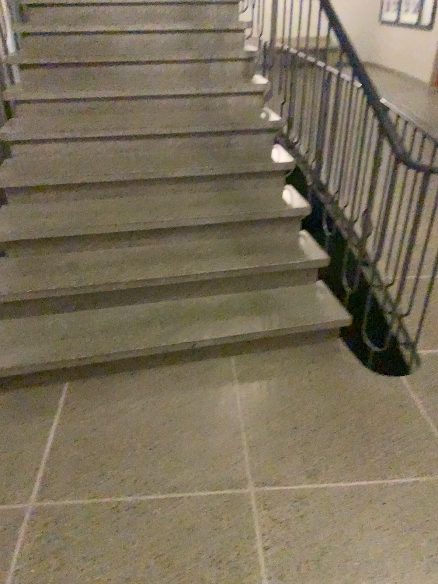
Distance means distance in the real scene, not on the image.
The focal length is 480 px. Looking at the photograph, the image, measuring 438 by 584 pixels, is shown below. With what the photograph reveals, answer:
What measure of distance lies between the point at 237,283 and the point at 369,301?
65 centimetres

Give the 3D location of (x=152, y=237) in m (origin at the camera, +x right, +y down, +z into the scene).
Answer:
(-0.34, -0.25, 2.52)

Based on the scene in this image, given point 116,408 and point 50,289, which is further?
point 50,289

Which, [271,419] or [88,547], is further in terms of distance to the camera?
[271,419]

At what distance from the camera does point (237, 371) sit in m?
2.15

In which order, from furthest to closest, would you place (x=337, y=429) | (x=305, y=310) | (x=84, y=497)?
(x=305, y=310), (x=337, y=429), (x=84, y=497)

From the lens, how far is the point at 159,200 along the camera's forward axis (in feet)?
8.46

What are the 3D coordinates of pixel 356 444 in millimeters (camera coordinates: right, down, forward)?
(511, 590, 1798)

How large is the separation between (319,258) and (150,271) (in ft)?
2.79

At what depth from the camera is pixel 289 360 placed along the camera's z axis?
222 centimetres

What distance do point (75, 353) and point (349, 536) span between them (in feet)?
4.16

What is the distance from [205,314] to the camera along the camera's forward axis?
2277mm

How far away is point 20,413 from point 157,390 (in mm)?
548

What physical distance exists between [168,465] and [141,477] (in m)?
0.10

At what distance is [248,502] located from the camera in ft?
5.21

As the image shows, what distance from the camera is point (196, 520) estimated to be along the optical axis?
1531mm

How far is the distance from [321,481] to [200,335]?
789 mm

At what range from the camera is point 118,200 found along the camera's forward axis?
2.55m

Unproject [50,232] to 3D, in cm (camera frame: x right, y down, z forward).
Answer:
(-85, -27, 245)

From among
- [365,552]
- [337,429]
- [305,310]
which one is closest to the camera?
[365,552]

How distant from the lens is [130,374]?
2133 millimetres

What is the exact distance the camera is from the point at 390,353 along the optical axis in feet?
7.00
